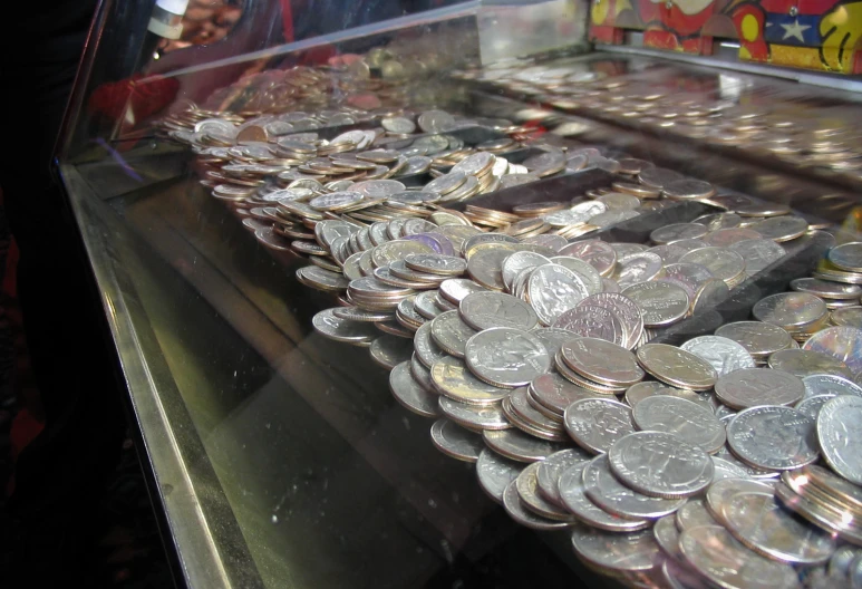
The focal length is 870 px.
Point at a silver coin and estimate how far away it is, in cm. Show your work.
Pixel: (775, 530)
Endpoints: (723, 504), (829, 557)
Apparent span = √((829 − 723)² + (557 − 504)²) = 119 px
Physical span ≈ 2.4 cm
Depth = focal length × physical span / apparent span = 870 × 2.4 / 119 = 17.5 cm
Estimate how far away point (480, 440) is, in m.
0.218
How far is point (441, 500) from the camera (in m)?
0.213
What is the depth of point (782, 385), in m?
0.229
